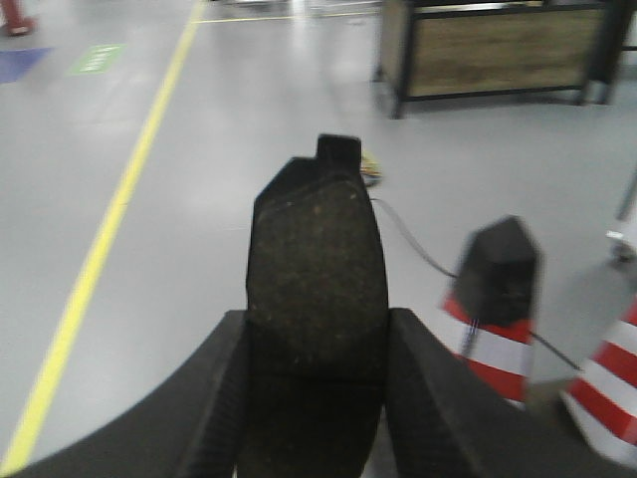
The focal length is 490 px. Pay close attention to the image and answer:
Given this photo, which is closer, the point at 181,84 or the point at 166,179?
the point at 166,179

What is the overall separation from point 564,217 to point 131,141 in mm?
2138

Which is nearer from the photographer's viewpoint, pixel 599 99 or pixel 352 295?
pixel 352 295

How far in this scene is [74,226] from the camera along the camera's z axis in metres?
2.00

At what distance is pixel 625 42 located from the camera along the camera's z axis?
8.946 ft

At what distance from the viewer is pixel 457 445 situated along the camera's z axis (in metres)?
0.07

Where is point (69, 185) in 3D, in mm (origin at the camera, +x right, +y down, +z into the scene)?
(-1142, -173, 2284)

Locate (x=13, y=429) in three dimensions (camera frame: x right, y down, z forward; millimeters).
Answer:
(-774, 528, 1260)

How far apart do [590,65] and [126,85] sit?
290.6 cm

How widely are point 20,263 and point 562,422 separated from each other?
182.4cm

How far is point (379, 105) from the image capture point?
3021 mm

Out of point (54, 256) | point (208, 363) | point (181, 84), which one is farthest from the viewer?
point (181, 84)

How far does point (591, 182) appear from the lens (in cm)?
222.0

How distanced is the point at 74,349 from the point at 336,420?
5.200 ft

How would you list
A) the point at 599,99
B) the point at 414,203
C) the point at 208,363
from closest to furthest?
the point at 208,363, the point at 414,203, the point at 599,99

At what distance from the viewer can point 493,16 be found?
100.81 inches

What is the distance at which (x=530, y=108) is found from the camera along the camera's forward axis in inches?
115.36

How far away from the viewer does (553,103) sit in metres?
2.99

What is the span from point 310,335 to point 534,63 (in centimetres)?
304.2

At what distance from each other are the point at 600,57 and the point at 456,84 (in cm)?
82.2

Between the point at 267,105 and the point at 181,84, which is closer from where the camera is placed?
the point at 267,105

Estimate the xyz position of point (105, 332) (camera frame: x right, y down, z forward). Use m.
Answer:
(-0.655, 0.338, 1.531)

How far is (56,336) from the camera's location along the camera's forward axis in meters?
1.52
